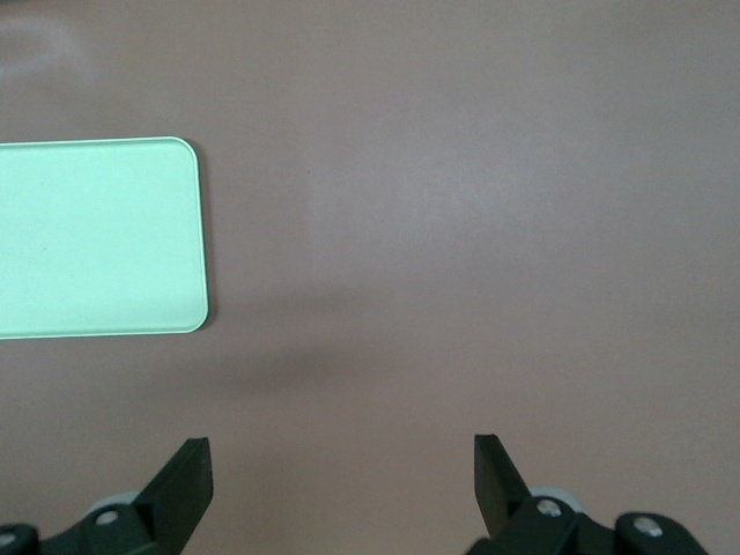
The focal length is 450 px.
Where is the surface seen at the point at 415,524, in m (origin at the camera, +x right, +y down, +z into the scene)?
(0.063, 0.361, 0.655)

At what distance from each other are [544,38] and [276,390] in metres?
0.601

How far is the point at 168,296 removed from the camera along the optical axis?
0.619 meters

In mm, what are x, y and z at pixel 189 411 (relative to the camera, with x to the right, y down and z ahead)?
(-264, 189, 640)

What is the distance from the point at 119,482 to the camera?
2.138ft

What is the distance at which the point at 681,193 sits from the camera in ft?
1.983

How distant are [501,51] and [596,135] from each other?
0.170m

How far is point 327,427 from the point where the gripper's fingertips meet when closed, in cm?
50.4

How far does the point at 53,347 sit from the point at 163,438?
203 mm

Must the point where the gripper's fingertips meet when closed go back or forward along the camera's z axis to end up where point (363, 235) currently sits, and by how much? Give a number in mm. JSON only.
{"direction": "forward", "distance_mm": 450}

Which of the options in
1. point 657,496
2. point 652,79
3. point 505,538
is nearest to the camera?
point 505,538

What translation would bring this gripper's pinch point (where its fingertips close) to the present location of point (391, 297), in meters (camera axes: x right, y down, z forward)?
(0.036, -0.034, 0.458)

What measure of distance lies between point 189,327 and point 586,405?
57.3cm

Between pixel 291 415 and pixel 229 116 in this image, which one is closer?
pixel 229 116

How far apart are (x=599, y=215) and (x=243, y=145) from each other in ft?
1.620

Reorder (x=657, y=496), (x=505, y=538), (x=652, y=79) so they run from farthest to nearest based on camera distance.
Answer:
(x=657, y=496), (x=652, y=79), (x=505, y=538)

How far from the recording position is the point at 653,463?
643 millimetres

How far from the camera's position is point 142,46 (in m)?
0.591

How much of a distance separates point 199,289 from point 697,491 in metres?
0.772

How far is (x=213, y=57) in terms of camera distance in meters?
0.592

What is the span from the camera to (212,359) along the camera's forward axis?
632 mm

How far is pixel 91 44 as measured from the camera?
591mm

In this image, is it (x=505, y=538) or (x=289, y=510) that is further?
(x=289, y=510)

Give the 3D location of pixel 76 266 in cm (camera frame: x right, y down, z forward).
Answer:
(-41.0, -1.8, 61.4)

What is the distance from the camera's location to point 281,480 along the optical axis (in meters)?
0.650

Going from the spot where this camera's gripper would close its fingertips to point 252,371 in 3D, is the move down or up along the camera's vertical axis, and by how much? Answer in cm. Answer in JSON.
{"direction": "down", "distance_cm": 7.1}

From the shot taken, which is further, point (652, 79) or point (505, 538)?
point (652, 79)
